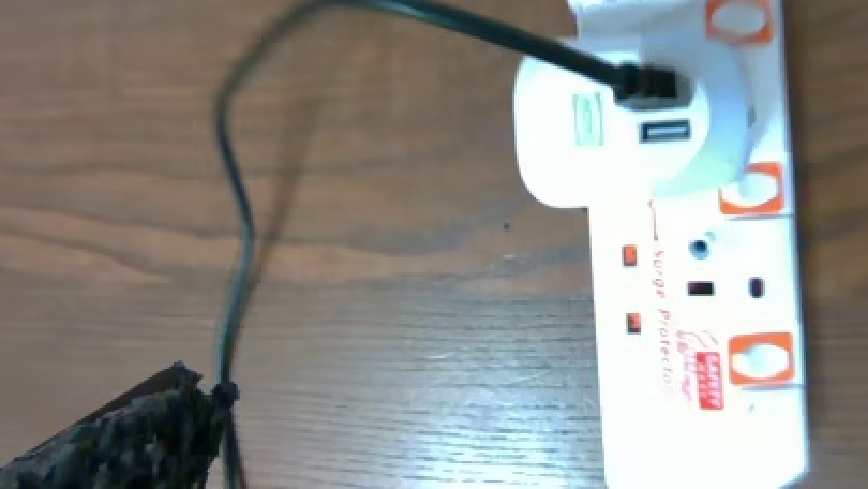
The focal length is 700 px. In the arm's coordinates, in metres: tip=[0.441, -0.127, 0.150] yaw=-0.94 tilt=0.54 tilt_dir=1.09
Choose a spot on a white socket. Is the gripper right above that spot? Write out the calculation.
White socket: pixel (695, 262)
Where the gripper would land: (640, 276)
Error right in the image ≈ 0.017 m
Error up in the image ≈ 0.005 m
Image right, in the arm's axes = (cos(yaw), sin(yaw)) = (cos(-0.94), sin(-0.94)) = (0.590, -0.808)
Image up, in the arm's axes = (-sin(yaw), cos(yaw)) = (0.808, 0.590)
Move = error right × image right + error up × image up = 0.017 × (0.590, -0.808) + 0.005 × (0.808, 0.590) = (0.014, -0.011) m
Target = tip + move = (0.441, -0.127) + (0.014, -0.011) = (0.455, -0.138) m
Length of the move = √(0.014² + (-0.011)²) = 0.018 m
Lined up (within 0.02 m)? 0.018 < 0.02, so yes
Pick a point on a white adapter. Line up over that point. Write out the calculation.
White adapter: pixel (633, 121)
Where the gripper would land: (640, 276)
Error right in the image ≈ 0.002 m
Error up in the image ≈ 0.048 m
Image right, in the arm's axes = (cos(yaw), sin(yaw)) = (cos(-0.94), sin(-0.94)) = (0.590, -0.808)
Image up, in the arm's axes = (-sin(yaw), cos(yaw)) = (0.808, 0.590)
Move = error right × image right + error up × image up = 0.002 × (0.590, -0.808) + 0.048 × (0.808, 0.590) = (0.040, 0.027) m
Target = tip + move = (0.441, -0.127) + (0.040, 0.027) = (0.481, -0.100) m
Length of the move = √(0.040² + 0.027²) = 0.048 m
Already lined up (within 0.02 m)? 0.048 ≥ 0.02, so no
